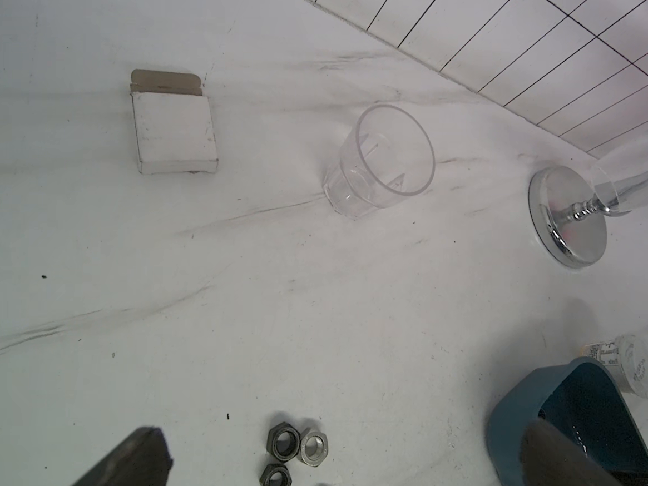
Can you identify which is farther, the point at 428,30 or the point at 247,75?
the point at 428,30

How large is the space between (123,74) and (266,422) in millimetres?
304

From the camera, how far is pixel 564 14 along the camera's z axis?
0.448 meters

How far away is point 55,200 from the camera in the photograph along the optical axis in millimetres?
280

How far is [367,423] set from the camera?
0.347 m

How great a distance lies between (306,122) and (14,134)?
0.817 feet

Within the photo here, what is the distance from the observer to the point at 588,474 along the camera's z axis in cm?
7.4

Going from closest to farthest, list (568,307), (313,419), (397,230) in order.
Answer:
1. (313,419)
2. (397,230)
3. (568,307)

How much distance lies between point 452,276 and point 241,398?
0.871 feet

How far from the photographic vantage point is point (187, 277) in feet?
1.011

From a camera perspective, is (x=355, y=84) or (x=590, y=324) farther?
(x=590, y=324)

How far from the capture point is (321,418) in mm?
329

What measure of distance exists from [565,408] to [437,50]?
45.6 cm

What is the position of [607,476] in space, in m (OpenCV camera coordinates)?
(0.055, 0.042, 0.073)

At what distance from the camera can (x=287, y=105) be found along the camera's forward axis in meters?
0.394

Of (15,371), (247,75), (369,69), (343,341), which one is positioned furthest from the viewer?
(369,69)

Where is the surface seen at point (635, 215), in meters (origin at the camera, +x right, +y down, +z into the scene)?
(0.564, -0.048, 0.669)

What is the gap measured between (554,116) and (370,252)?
16.93 inches

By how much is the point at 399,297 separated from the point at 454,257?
0.321 feet

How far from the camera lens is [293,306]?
34.2 centimetres

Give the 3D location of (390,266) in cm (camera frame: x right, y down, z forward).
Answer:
(7.2, 2.3, 40.1)

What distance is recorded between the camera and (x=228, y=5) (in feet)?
1.286

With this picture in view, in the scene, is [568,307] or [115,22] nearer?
[115,22]
